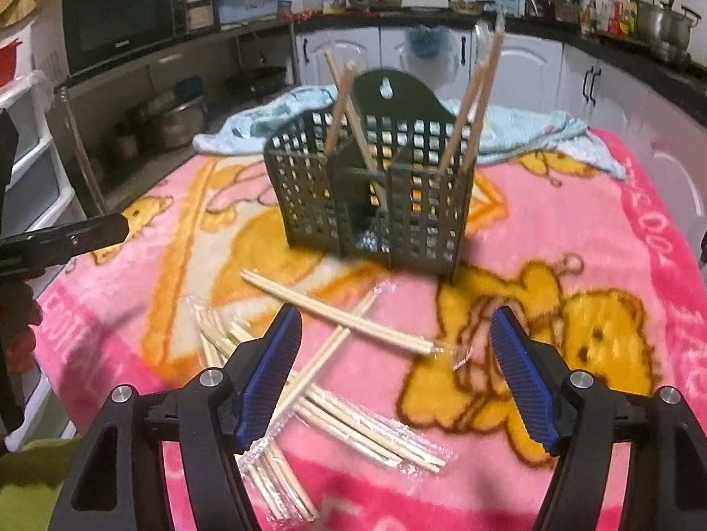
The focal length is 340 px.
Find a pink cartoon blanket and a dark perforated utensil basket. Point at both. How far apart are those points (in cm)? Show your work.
Pink cartoon blanket: at (588, 256), depth ≈ 30.1 cm
Dark perforated utensil basket: at (328, 200), depth ≈ 28.0 cm
Gap in the image plane ≈ 25.9 cm
Depth gap = 30.1 - 28.0 = 2.1 cm
Total distance = √(gap in the image plane² + depth gap²) = √(25.9² + 2.1²) = 26.0 cm
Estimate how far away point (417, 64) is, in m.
1.369
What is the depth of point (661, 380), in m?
0.185
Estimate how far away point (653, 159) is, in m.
0.512
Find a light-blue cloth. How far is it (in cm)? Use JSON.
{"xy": [512, 131], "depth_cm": 50.3}
